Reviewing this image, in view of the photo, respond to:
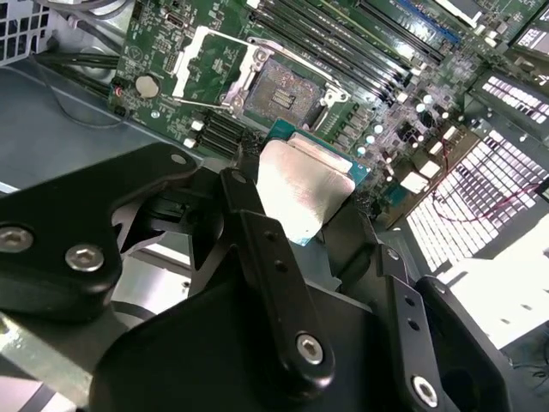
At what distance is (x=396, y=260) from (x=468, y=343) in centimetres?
3.3

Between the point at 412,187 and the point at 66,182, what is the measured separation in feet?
1.036

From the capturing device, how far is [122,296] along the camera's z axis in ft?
1.233

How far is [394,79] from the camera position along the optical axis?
0.976ft

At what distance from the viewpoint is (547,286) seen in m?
0.480

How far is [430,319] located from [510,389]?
2.7 cm

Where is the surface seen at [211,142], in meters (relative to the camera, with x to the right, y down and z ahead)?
(-0.061, -0.062, 0.339)

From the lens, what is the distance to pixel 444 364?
9.5 centimetres

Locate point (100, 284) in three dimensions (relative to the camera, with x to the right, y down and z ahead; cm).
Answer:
(-3.0, 1.4, 5.8)

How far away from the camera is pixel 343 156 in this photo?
0.141 meters

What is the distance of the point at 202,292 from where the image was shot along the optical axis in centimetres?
7.3

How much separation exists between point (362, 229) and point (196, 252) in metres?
0.064

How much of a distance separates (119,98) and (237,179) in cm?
26.3

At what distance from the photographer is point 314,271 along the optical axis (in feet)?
1.009

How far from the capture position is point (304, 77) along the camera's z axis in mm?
300

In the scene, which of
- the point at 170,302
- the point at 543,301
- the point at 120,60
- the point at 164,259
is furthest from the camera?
the point at 543,301

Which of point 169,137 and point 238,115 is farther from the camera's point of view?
point 169,137

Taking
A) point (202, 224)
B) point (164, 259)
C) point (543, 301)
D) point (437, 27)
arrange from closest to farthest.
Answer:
point (202, 224) → point (164, 259) → point (437, 27) → point (543, 301)

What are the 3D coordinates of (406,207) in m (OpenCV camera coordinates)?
(0.137, 0.003, 0.350)

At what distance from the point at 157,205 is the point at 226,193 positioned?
0.81 inches

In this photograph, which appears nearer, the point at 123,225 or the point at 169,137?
the point at 123,225

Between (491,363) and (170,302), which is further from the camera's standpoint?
(170,302)

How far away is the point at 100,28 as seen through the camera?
0.298 metres
